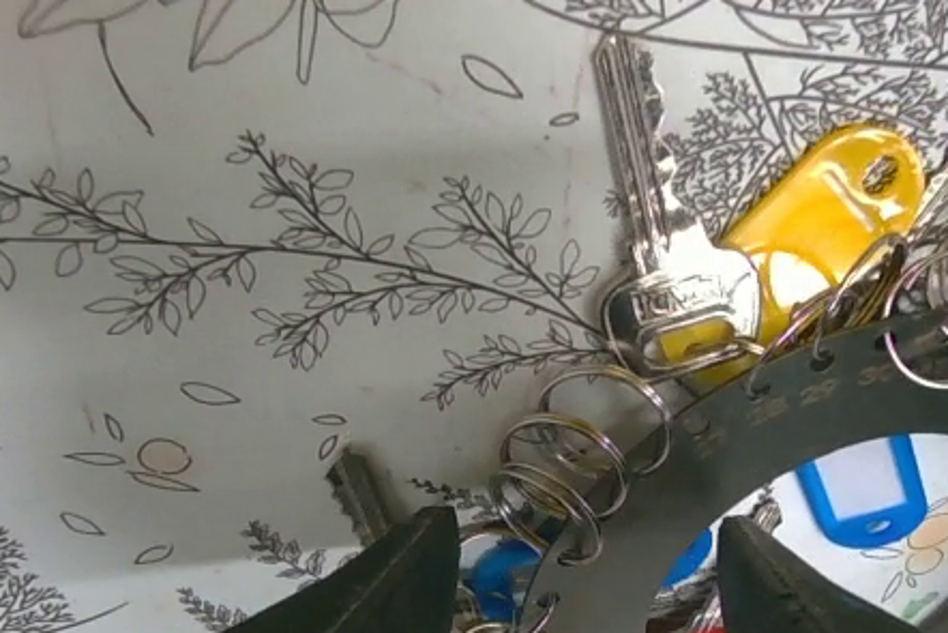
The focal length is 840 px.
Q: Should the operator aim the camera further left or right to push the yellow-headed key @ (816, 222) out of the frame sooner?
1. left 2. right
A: 1
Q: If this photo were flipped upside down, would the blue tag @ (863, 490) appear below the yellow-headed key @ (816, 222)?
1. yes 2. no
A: 2
